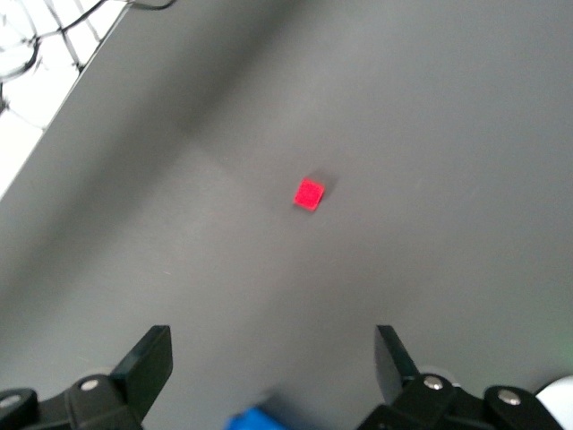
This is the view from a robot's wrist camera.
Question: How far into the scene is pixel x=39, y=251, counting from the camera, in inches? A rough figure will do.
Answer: Its depth is about 24 inches.

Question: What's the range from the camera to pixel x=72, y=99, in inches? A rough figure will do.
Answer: Around 22 inches.

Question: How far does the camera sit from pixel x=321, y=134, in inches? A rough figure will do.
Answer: Close to 21 inches.

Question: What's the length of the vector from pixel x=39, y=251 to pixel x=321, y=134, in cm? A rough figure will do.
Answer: Straight line: 54 centimetres.

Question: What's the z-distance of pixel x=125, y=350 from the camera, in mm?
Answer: Approximately 653 millimetres.

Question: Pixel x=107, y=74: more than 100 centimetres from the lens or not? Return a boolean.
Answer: false

